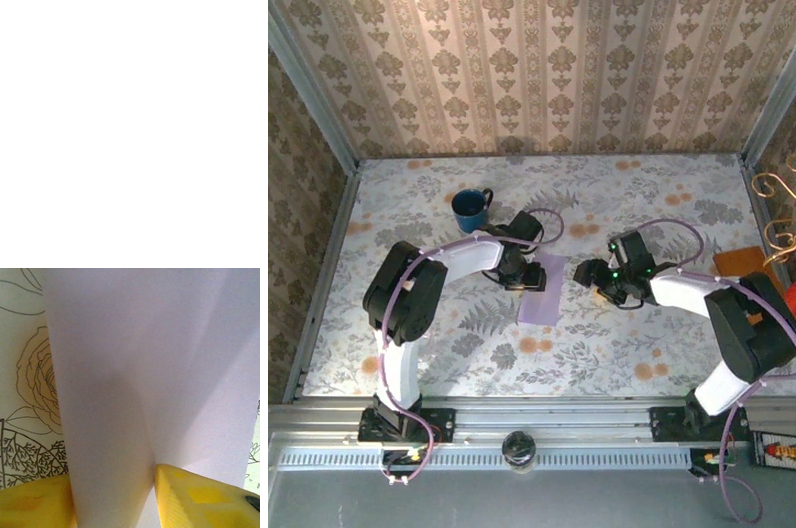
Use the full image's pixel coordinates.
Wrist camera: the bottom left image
### Give me the in-plane correction for aiming the gripper at the paper at x=164, y=365.
right 17mm / up 49mm

